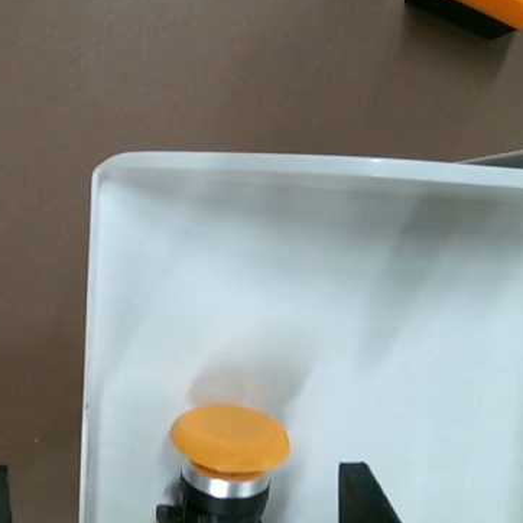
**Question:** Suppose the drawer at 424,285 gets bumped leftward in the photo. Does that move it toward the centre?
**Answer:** yes

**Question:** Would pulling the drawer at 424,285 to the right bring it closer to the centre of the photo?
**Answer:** no

